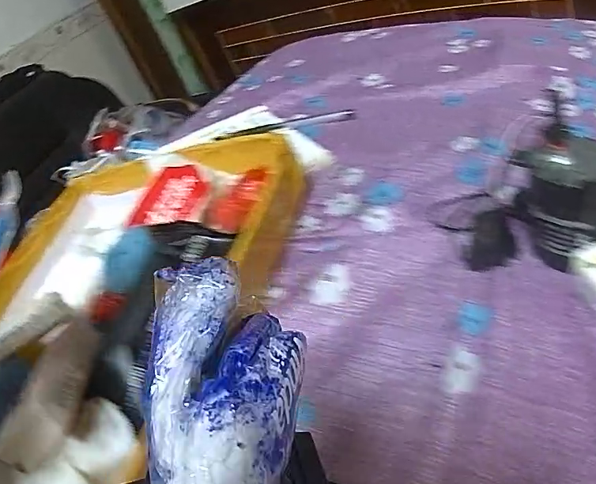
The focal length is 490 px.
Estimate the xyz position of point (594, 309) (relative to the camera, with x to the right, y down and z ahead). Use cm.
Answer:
(14.9, 2.7, 20.8)

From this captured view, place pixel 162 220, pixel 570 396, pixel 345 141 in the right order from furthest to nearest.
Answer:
1. pixel 345 141
2. pixel 162 220
3. pixel 570 396

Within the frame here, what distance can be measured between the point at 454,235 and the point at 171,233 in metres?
0.171

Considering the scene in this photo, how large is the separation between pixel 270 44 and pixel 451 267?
3.949ft

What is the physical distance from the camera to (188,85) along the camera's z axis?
1.741 metres

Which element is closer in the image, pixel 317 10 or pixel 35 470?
pixel 35 470

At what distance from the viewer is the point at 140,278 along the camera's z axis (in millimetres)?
268

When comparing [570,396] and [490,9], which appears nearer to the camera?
[570,396]

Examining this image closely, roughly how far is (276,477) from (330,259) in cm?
21.3

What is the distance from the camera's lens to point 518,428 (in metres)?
0.177

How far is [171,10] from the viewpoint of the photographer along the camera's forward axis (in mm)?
1320

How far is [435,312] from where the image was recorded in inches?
9.56

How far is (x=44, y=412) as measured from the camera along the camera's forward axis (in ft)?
0.627

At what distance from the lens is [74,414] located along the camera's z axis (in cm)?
20.7

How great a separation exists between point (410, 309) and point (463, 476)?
0.321 ft

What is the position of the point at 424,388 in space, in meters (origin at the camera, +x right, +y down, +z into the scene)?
(0.059, 0.064, 0.209)

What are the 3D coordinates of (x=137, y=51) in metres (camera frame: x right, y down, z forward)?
(-0.534, -0.690, 1.558)

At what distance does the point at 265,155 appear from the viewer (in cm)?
37.0

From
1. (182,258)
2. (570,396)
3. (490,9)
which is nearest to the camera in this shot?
(570,396)

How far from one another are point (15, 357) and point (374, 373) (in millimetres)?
211

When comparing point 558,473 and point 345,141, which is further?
point 345,141

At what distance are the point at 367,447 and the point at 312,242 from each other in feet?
0.501

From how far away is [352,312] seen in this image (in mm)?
259
